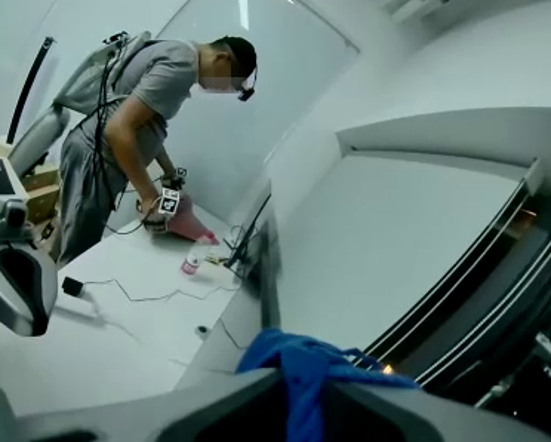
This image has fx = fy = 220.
(1) how far away is pixel (221, 236) from the camera in this shot
Reply in plain English.
Solution: The depth is 142.1 cm.
(2) I'd like the distance from the camera to pixel (462, 272). Reply in plain English.
Solution: About 40.3 cm from the camera.
(3) Can you tell me whether pixel (439, 125) or pixel (436, 235) is closer to the camera? Reply in plain English.
Solution: It looks like pixel (436, 235) is nearer.
